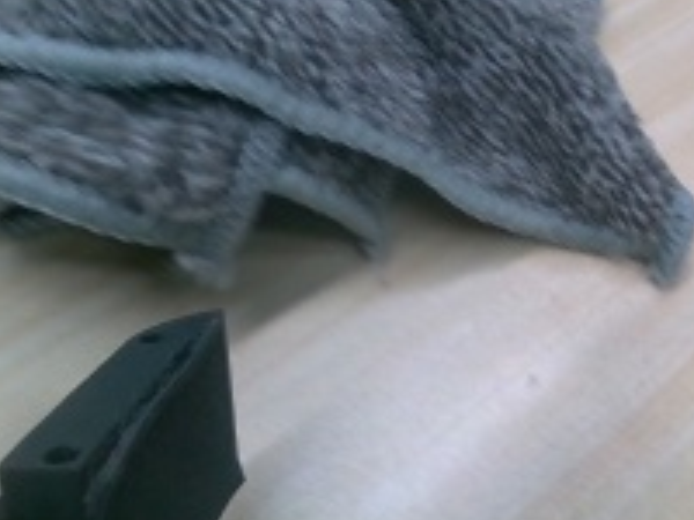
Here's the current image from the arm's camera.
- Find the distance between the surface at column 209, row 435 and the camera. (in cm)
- 8.9 centimeters
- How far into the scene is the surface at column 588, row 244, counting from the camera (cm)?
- 14.4 centimeters
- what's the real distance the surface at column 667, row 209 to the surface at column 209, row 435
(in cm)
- 9.4 centimeters
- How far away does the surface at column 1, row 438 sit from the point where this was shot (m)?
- 0.122 meters
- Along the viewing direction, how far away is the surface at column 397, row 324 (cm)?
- 13.6 centimeters
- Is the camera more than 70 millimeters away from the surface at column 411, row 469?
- Yes
